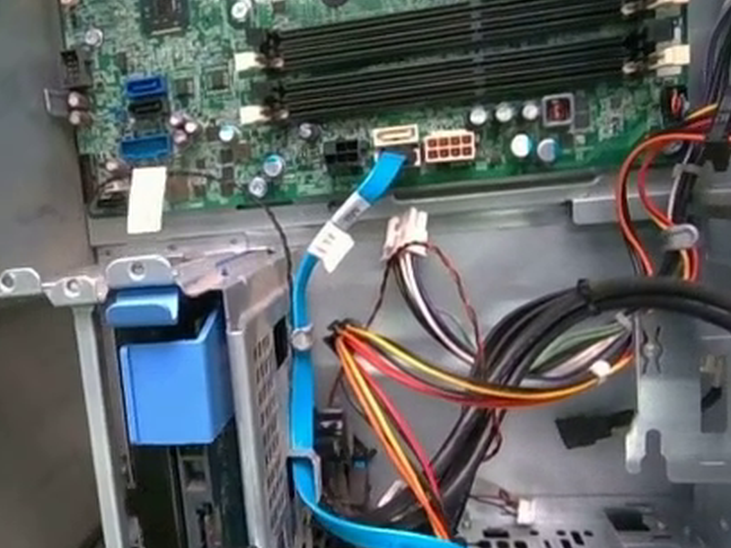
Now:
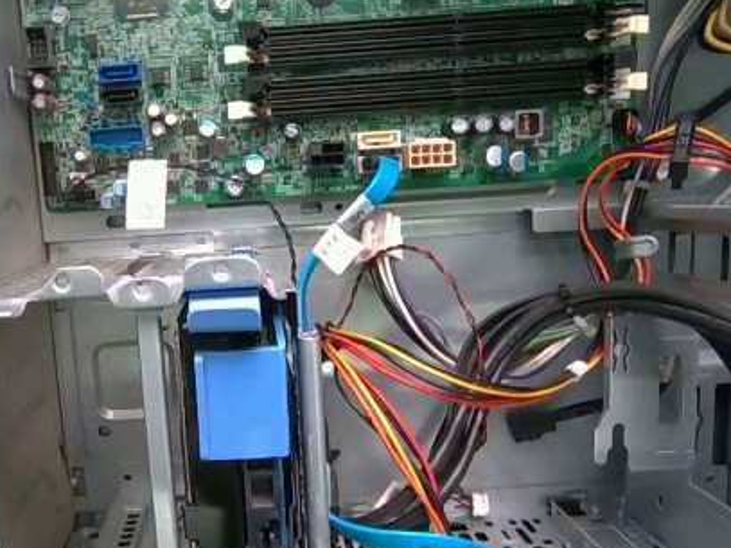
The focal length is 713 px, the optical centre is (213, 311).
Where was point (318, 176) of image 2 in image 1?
[339, 175]
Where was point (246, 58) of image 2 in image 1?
[256, 63]
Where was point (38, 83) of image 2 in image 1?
[73, 101]
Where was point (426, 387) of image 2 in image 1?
[423, 386]
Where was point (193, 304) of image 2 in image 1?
[118, 301]
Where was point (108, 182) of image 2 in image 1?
hidden
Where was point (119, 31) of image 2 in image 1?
[146, 47]
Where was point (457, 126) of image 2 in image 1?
[475, 117]
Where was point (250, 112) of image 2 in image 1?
[262, 115]
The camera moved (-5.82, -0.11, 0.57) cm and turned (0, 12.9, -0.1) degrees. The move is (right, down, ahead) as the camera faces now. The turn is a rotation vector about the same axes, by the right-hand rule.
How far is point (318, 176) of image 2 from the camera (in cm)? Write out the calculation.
In image 1: (339, 175)
Lens distortion: small
Corrected for the turn = (339, 175) rotated by (0, -12.9, 0.1) degrees = (177, 177)
Shift in x = 177 − 318 = -141 px
Pixels from centre = 177 − 213 = -36 px
Depth = (focal length × move right − pixels from centre × move ahead) / shift = (713 × (-5.82) − (-36) × 0.57) / (-141) = (-4149.66 − (-20.52)) / (-141) = -4129.14 / (-141) = 29.3 cm
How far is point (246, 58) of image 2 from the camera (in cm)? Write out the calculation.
In image 1: (256, 63)
Lens distortion: small
Corrected for the turn = (256, 63) rotated by (0, -12.9, 0.1) degrees = (95, 60)
Shift in x = 95 − 246 = -151 px
Pixels from centre = 95 − 213 = -118 px
Depth = (focal length × move right − pixels from centre × move ahead) / shift = (713 × (-5.82) − (-118) × 0.57) / (-151) = (-4149.66 − (-67.26)) / (-151) = -4082.4 / (-151) = 27.0 cm
